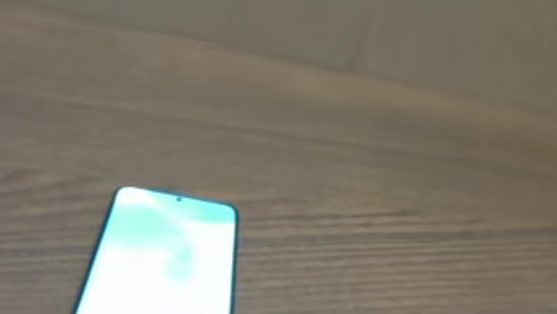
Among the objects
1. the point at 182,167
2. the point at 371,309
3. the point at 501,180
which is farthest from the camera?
the point at 501,180

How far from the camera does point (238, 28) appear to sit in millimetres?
616

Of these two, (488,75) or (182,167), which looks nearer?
(182,167)

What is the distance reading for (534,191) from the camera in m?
0.54

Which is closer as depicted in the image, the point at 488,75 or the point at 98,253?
the point at 98,253

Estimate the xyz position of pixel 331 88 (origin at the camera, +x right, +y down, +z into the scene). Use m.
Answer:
(0.056, -0.071, 0.608)

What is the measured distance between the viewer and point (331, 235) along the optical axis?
0.40 meters

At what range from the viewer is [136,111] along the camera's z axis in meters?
0.47

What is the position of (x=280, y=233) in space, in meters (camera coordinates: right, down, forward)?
(0.002, 0.050, 0.388)

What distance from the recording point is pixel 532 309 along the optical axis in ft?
1.28

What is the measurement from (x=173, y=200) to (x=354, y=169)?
169 millimetres

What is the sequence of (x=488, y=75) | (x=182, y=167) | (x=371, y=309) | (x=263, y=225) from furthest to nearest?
(x=488, y=75) > (x=182, y=167) > (x=263, y=225) > (x=371, y=309)

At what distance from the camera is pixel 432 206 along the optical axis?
469 mm

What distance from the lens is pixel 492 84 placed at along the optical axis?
2.328 feet

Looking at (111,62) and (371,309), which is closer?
(371,309)

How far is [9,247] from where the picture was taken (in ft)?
1.05

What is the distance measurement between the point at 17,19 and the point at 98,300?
0.33m

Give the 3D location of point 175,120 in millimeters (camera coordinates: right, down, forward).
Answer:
(-77, -28, 469)

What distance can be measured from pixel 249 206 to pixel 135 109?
128mm

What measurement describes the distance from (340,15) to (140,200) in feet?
1.15

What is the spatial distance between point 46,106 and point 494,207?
1.186 feet

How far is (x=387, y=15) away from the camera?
2.091ft

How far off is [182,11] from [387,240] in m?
0.32
